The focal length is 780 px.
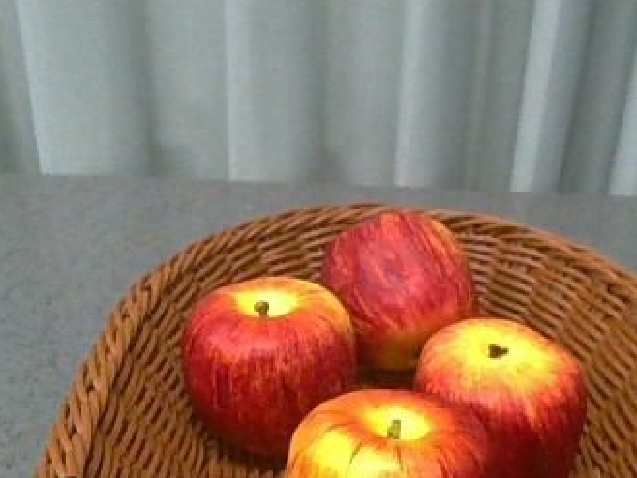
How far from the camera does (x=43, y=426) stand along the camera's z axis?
1.167 feet

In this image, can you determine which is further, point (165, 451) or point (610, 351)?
point (610, 351)

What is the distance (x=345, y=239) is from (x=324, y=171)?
1.105 ft

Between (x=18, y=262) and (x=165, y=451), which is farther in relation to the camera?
(x=18, y=262)

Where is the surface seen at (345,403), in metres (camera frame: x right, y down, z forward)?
(0.009, 0.055, 0.255)

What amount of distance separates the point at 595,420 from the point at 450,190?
36.1cm

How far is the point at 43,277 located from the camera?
0.49m

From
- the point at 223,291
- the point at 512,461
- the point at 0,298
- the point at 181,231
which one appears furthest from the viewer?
the point at 181,231

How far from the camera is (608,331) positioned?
1.137 feet

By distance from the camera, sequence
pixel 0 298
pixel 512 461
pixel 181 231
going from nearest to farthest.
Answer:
pixel 512 461, pixel 0 298, pixel 181 231

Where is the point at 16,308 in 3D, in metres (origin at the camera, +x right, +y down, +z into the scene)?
(-0.180, 0.042, 0.460)

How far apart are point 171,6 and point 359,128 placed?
0.18 meters

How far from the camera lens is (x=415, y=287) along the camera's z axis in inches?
13.15

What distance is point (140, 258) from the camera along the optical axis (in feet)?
1.72

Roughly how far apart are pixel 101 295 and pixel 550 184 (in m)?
0.39

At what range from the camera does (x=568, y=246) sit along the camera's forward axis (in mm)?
386

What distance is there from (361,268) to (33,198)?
377 mm

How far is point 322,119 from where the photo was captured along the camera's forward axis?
0.68 meters

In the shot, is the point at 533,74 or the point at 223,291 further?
the point at 533,74

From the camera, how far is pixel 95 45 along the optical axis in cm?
63.8

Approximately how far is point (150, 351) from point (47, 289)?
0.631ft

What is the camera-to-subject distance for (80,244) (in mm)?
543

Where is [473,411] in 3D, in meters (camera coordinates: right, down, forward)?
(0.054, 0.060, 0.265)
